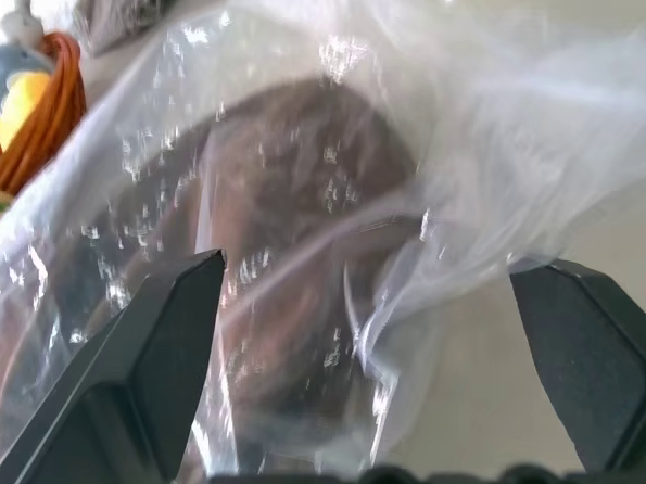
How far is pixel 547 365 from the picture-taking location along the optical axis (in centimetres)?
8.7

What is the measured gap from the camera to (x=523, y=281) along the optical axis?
0.310ft

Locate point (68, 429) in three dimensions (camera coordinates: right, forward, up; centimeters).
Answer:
(-3.3, 5.6, -2.5)

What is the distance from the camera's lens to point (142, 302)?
0.241 feet

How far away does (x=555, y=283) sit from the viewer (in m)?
0.084

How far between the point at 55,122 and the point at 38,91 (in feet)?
0.108

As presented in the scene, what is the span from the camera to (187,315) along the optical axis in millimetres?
79

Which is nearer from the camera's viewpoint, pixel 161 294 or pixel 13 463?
pixel 13 463

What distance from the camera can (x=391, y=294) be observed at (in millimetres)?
111

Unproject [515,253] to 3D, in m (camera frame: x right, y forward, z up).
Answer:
(0.047, 0.104, -0.003)

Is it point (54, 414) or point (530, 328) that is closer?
point (54, 414)

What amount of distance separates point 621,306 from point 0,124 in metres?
0.375

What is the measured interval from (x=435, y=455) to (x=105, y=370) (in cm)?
8.1

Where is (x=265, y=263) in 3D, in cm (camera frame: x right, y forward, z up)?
(-1.8, 13.6, -0.7)

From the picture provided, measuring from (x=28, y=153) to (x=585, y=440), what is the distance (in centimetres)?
31.9

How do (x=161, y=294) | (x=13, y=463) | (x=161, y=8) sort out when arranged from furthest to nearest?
(x=161, y=8), (x=161, y=294), (x=13, y=463)

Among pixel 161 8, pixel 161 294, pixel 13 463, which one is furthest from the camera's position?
pixel 161 8

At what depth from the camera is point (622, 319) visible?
0.070 meters

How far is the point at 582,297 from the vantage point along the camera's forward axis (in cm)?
7.7

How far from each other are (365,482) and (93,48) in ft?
1.468

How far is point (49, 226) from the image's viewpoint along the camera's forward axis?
16.0 centimetres

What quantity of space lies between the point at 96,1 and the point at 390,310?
45.2 centimetres
